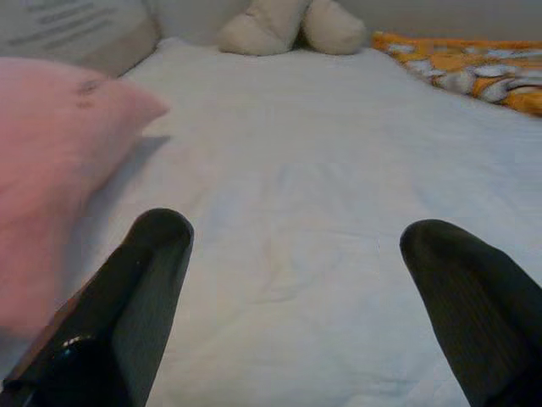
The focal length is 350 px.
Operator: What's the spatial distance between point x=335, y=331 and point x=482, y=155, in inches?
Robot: 16.8 inches.
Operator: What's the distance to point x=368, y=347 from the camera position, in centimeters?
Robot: 29.3 centimeters.
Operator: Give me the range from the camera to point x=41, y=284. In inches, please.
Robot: 9.6 inches.
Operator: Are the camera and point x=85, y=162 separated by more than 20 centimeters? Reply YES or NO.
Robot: YES.
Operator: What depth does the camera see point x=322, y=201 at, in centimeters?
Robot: 44.3 centimeters.
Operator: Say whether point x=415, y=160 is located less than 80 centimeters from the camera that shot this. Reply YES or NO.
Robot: YES.
